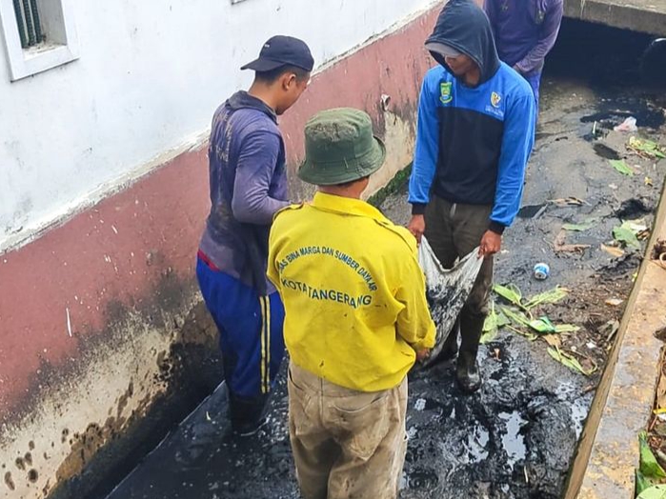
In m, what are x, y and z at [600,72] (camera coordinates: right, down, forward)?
(3.92, -2.59, 10.50)

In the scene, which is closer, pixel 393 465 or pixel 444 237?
pixel 393 465

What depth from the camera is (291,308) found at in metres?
2.93

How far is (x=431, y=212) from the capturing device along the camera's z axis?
14.1ft

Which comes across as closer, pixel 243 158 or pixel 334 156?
pixel 334 156

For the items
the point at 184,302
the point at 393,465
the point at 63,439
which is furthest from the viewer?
the point at 184,302

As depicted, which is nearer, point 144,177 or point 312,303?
point 312,303

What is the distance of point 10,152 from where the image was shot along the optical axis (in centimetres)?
336

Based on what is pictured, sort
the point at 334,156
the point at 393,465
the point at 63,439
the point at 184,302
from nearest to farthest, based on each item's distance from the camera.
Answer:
the point at 334,156 → the point at 393,465 → the point at 63,439 → the point at 184,302

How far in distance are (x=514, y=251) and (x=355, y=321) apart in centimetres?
364

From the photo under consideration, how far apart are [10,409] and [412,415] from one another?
2.17 m

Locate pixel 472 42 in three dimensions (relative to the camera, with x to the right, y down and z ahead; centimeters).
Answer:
(68, -102, 359)

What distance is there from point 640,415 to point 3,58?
129 inches

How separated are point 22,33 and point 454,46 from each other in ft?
6.42

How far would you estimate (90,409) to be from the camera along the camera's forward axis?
13.0 feet

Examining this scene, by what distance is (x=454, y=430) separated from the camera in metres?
4.33

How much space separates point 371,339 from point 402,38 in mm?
4905

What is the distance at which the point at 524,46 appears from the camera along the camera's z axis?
6316mm

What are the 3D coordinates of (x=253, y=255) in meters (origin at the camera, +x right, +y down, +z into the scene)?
(-0.40, 0.03, 3.79)

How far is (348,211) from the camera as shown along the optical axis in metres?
2.66

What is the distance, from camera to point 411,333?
2919 mm

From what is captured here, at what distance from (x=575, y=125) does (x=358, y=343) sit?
6.84 meters

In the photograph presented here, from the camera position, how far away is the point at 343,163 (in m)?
2.67
